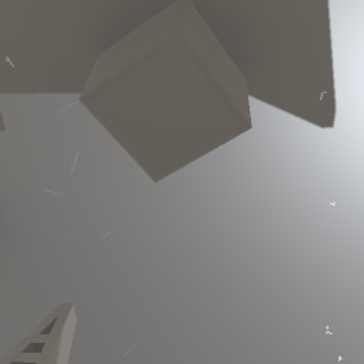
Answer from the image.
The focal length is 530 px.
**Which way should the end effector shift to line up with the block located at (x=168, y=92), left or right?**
The answer is left.

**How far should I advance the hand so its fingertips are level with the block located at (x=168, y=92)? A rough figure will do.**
2 cm.

